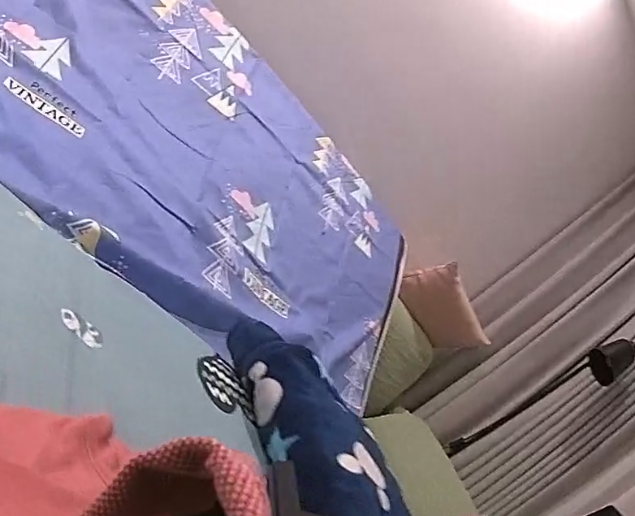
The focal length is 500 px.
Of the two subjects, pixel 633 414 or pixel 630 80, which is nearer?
pixel 633 414

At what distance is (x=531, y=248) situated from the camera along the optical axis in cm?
200.6

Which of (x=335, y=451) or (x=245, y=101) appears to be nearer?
(x=335, y=451)

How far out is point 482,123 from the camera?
1.653 metres

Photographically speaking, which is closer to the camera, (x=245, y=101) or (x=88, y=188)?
(x=88, y=188)

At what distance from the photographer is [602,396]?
1.415 meters

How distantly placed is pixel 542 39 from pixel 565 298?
0.970 metres

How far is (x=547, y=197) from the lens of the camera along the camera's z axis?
1.900m

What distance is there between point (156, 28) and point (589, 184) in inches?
70.48

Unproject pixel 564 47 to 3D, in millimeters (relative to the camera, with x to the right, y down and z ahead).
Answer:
(933, -820, 1597)

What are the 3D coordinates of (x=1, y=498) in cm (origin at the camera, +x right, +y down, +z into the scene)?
(-17.0, 12.4, 20.6)

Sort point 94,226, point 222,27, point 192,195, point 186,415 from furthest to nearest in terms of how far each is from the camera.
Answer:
1. point 222,27
2. point 192,195
3. point 94,226
4. point 186,415

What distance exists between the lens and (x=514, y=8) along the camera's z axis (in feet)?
4.844

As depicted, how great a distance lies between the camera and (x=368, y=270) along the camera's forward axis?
59.84 inches

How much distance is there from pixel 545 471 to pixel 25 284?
1551mm

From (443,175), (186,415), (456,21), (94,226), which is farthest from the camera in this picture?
(443,175)

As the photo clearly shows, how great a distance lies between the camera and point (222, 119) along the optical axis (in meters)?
1.129

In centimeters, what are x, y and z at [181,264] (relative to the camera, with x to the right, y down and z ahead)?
(-23.7, 0.8, 85.6)

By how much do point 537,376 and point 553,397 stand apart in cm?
11.9

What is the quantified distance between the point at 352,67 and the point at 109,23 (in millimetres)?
736

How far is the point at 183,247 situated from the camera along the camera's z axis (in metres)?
0.877

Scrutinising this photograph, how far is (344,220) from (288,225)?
26.1 centimetres

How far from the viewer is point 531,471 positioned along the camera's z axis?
1.409m
